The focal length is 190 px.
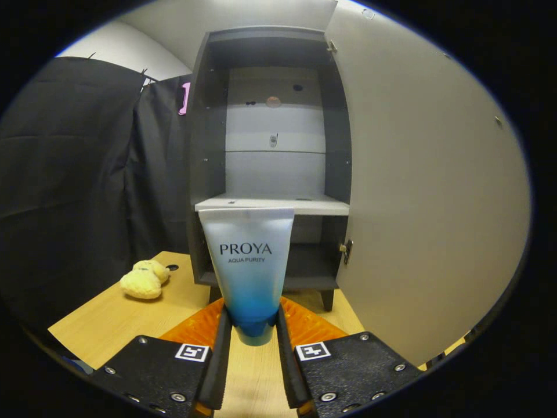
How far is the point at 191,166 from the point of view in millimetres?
349

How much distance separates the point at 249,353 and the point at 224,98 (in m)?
0.826

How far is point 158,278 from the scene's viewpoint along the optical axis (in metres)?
0.447

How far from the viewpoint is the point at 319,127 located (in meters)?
0.608

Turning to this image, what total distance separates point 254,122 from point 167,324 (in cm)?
74.6

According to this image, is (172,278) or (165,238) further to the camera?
(165,238)

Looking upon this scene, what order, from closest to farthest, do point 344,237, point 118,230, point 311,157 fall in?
point 344,237 → point 311,157 → point 118,230

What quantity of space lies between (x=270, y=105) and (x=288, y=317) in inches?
27.67

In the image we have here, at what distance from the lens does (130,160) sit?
78.5 cm

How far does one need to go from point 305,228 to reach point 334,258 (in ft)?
0.683

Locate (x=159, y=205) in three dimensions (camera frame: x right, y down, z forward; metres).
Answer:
(-0.585, -0.024, 0.814)

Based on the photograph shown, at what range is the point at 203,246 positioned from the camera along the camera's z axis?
0.395 m

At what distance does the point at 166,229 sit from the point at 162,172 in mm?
331

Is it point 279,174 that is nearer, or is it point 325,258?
point 325,258

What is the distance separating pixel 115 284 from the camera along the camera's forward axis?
1.337 ft

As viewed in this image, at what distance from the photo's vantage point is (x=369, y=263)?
0.283m

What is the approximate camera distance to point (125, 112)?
74.2 cm

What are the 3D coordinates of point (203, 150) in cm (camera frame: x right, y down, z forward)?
(-17.5, -16.4, 40.9)

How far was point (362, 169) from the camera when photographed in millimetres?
335

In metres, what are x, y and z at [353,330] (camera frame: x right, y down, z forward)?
(0.190, 0.324, 0.338)

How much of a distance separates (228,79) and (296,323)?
81.4 centimetres

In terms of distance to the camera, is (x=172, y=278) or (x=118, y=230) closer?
(x=172, y=278)

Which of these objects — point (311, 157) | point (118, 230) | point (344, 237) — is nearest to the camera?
point (344, 237)
